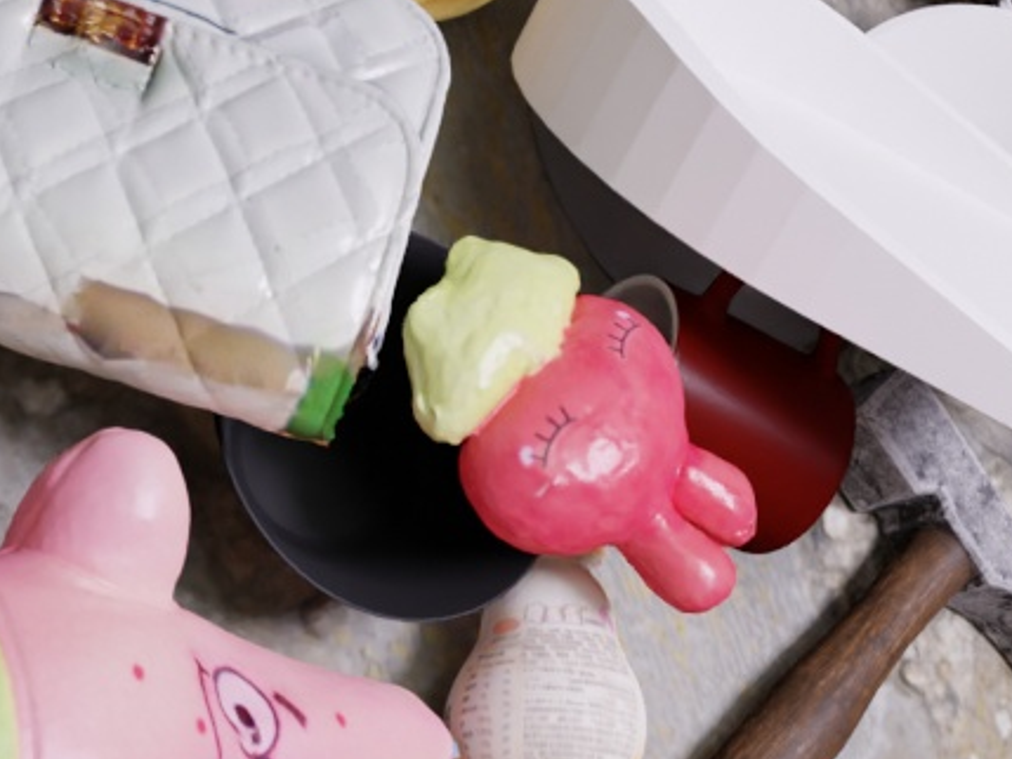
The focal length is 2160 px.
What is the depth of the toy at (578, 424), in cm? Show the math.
Endpoints: (457, 242), (699, 614)
Physical size ≈ 13.5 cm
Apparent size = √((699 − 457)² + (614 − 242)²) = 444 px
Depth = focal length × physical size ÷ apparent size = 2160 × 13.5 ÷ 444 = 65.7 cm
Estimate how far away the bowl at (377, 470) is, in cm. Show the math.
Endpoints: (407, 243), (503, 594)
Physical size ≈ 11.2 cm
Apparent size = √((503 − 407)² + (594 − 243)²) = 364 px
Depth = focal length × physical size ÷ apparent size = 2160 × 11.2 ÷ 364 = 66.5 cm
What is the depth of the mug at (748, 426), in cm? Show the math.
Endpoints: (638, 275), (789, 546)
Physical size ≈ 10.7 cm
Apparent size = √((789 − 638)² + (546 − 275)²) = 310 px
Depth = focal length × physical size ÷ apparent size = 2160 × 10.7 ÷ 310 = 74.6 cm
